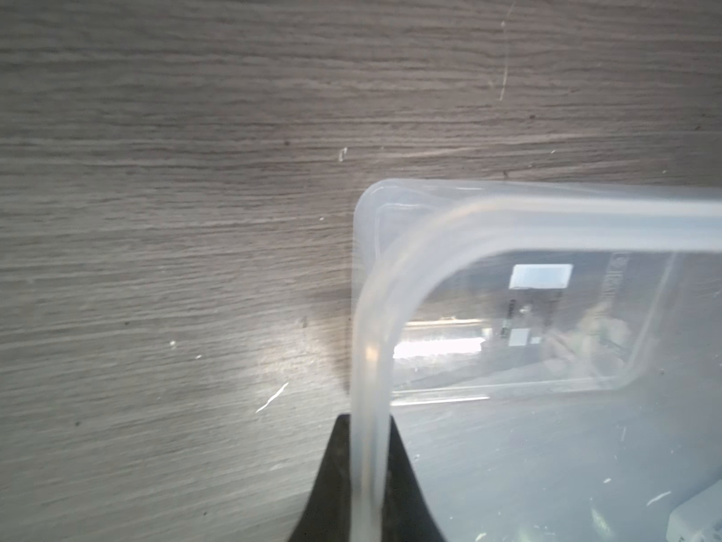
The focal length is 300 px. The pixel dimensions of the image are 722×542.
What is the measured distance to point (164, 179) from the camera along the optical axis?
0.378ft

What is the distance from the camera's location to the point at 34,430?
0.135m

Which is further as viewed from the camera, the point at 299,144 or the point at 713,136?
the point at 713,136

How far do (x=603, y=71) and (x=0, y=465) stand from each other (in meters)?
0.331

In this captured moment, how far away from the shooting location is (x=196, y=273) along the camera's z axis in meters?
0.130

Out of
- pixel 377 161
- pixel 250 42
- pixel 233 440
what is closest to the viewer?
pixel 250 42

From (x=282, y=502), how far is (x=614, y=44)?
0.297 m

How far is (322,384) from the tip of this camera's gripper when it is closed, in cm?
7.6

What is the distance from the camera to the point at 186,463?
0.163 meters

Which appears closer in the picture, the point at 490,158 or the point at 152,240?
the point at 152,240

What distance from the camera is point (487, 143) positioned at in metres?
0.144

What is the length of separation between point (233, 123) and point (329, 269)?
0.070 meters

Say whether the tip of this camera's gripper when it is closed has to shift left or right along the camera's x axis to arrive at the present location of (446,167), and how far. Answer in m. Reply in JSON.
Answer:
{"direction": "right", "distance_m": 0.041}

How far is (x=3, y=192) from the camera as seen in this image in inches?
4.08

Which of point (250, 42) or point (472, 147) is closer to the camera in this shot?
point (250, 42)

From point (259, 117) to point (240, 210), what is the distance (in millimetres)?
36

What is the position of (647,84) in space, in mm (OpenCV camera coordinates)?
(150, -92, 157)

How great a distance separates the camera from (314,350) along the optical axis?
0.160 metres

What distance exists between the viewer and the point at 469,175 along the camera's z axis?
14.7cm

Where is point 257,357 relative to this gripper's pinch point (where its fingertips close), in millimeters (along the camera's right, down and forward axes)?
(-51, -7, 56)

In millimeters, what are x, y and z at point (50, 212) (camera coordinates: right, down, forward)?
(-114, -20, 109)

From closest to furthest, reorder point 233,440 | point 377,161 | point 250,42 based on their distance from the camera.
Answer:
1. point 250,42
2. point 377,161
3. point 233,440

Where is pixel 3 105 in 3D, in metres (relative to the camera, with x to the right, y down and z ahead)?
(-0.117, -0.051, 0.096)

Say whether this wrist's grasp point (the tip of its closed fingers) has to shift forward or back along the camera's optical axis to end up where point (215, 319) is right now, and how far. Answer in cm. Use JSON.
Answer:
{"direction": "forward", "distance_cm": 4.3}

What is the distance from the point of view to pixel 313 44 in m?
0.113

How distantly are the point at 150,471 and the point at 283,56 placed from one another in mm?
196

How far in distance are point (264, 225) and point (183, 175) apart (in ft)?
0.114
